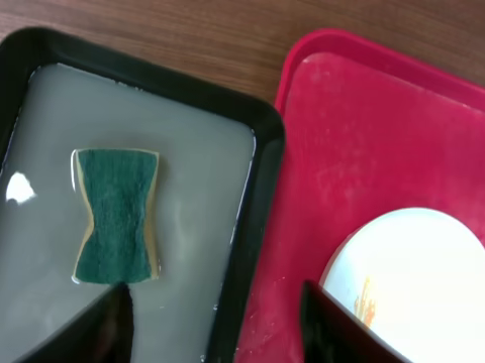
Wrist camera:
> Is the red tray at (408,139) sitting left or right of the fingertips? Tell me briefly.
Right, that's it.
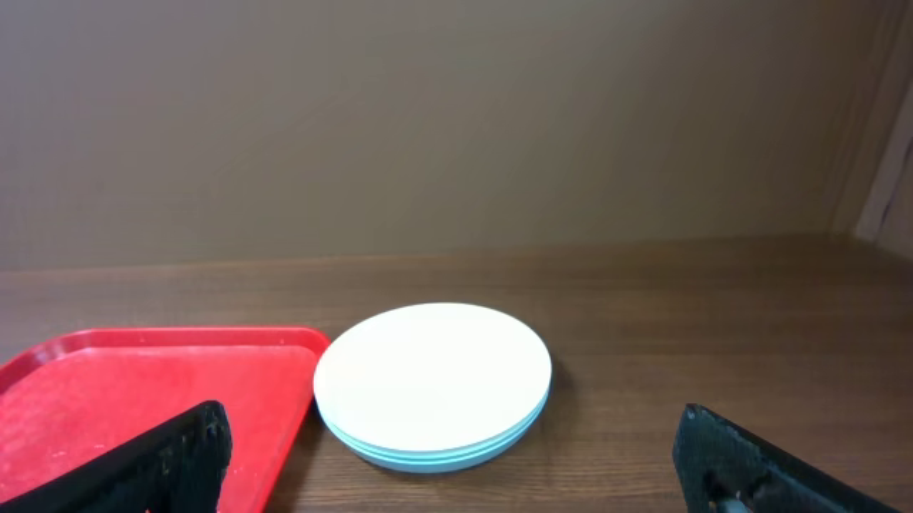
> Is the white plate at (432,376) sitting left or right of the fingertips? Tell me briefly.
Left, that's it.
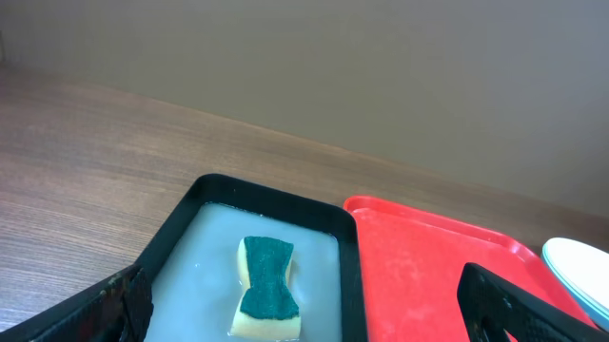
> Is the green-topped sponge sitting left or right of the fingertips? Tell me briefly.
Left, that's it.
